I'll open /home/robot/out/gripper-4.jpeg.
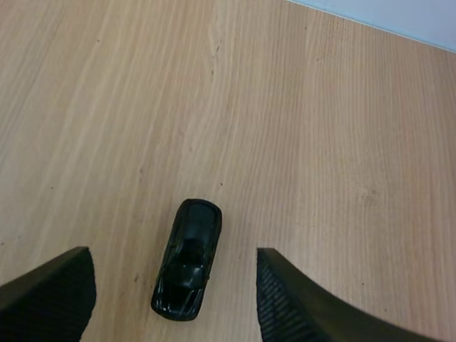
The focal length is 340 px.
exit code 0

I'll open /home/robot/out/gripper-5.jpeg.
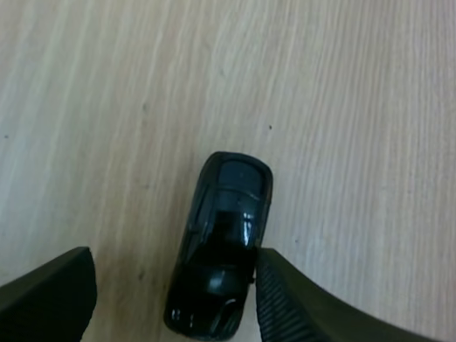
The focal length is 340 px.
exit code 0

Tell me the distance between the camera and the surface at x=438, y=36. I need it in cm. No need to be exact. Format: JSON {"estimate_cm": 16}
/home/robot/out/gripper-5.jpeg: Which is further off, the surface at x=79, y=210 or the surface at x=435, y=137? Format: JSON {"estimate": "surface at x=435, y=137"}
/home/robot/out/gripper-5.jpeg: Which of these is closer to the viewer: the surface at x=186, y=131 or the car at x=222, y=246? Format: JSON {"estimate": "car at x=222, y=246"}
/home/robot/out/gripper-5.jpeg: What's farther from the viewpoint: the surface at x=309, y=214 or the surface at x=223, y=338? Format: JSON {"estimate": "surface at x=309, y=214"}
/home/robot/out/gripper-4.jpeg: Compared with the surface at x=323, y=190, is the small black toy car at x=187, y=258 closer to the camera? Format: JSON {"estimate": true}
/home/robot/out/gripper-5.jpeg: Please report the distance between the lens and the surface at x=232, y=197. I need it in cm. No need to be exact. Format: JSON {"estimate_cm": 12}
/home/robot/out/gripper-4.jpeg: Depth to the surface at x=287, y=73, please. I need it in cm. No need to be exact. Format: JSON {"estimate_cm": 27}
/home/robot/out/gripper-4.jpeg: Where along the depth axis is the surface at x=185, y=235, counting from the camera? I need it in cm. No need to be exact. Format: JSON {"estimate_cm": 19}
